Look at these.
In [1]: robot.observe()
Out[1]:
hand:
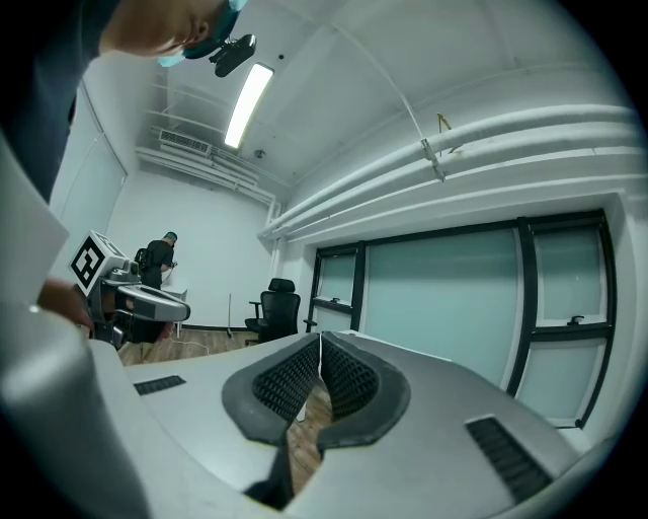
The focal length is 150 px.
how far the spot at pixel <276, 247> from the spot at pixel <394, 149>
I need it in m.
2.45 metres
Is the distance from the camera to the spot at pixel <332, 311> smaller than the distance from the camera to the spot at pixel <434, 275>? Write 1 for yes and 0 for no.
0
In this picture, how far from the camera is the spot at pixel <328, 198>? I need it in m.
1.45 metres
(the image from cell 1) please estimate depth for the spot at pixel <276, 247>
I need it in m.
2.86 metres
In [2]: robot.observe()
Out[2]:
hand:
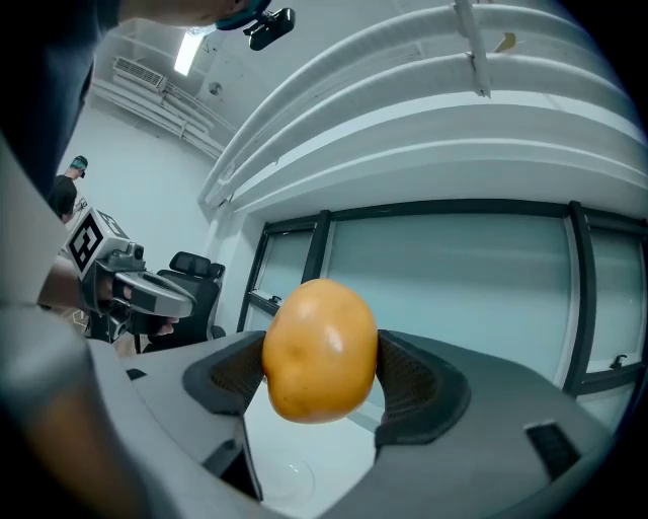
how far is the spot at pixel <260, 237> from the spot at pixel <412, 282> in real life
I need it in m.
1.63 metres
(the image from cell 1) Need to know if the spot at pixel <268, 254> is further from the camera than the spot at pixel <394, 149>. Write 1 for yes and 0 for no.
1
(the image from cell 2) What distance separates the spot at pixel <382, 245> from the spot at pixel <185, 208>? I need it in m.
2.70 metres
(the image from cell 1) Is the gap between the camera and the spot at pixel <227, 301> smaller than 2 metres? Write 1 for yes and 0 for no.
0
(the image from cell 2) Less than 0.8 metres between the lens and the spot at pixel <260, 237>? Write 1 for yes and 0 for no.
0
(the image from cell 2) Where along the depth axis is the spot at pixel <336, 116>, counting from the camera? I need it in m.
0.60 metres
